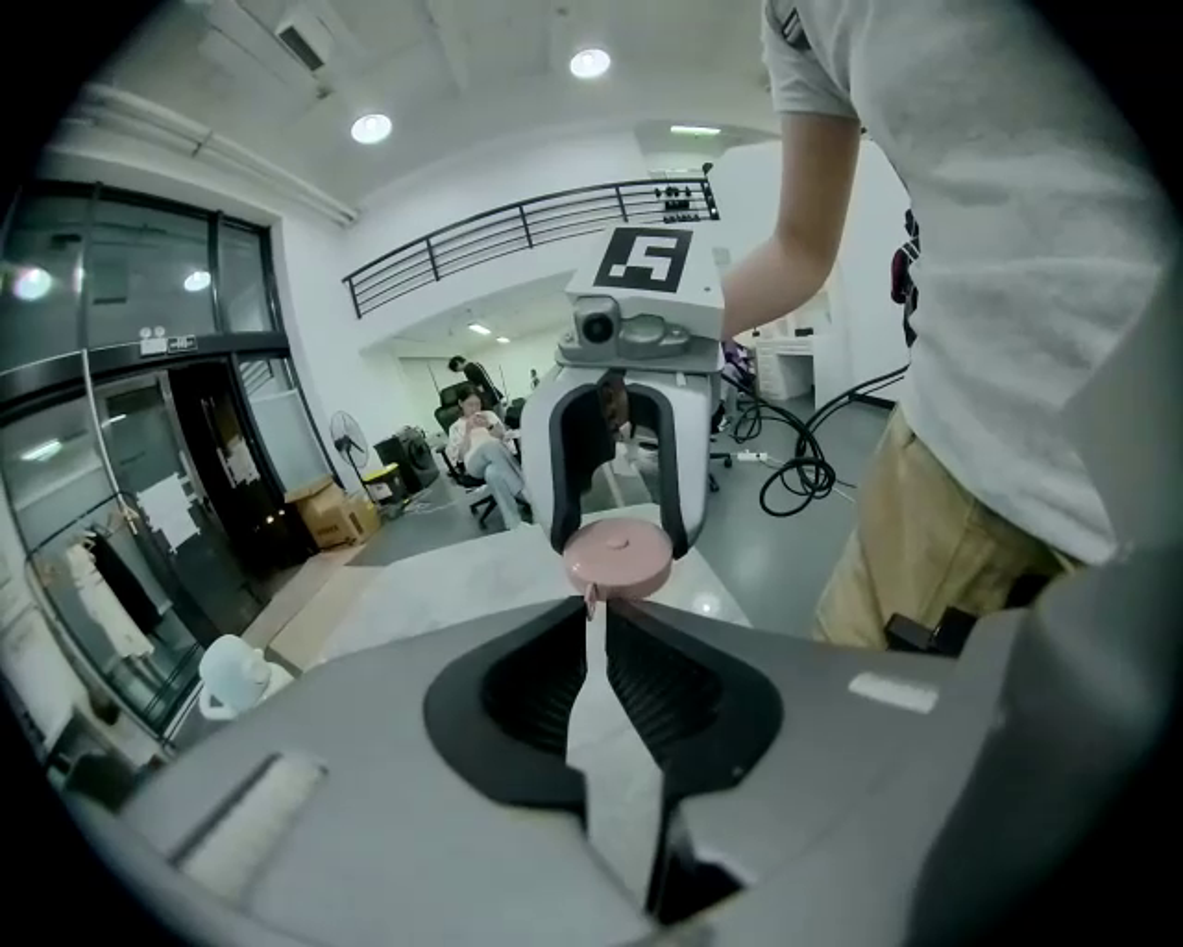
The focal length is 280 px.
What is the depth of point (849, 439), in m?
1.976
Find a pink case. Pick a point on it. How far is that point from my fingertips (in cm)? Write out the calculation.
Where the fingertips would meet: pixel (614, 593), depth ~ 11.0 cm
Pink case: pixel (616, 553), depth ~ 11.8 cm
Ahead = object depth - fingertip depth = 11.8 - 11.0 = 0.8 cm
Right of the fingertips ~ 0.1 cm
Down from the fingertips ~ -1.5 cm
Straight-line distance = sqrt(ahead**2 + right**2 + down**2) = sqrt(0.8**2 + 0.1**2 + (-1.5)**2) = 1.7 cm
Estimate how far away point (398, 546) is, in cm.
219.8
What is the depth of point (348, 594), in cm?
161.1
